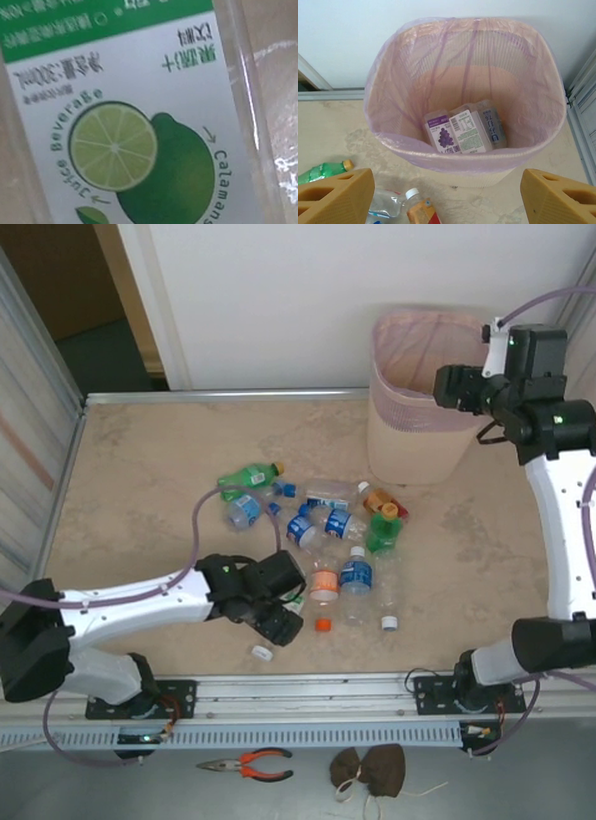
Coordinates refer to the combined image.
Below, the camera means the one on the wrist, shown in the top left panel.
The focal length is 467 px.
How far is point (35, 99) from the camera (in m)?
0.113
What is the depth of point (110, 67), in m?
0.112
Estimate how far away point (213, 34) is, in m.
0.111
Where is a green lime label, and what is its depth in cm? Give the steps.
Position in the image: (135, 152)
Edges: (36, 165), (236, 114)
Apparent span = √((236 − 36)² + (165 − 114)²) = 206 px
Physical span ≈ 5.1 cm
Depth = focal length × physical span / apparent span = 467 × 5.1 / 206 = 11.6 cm
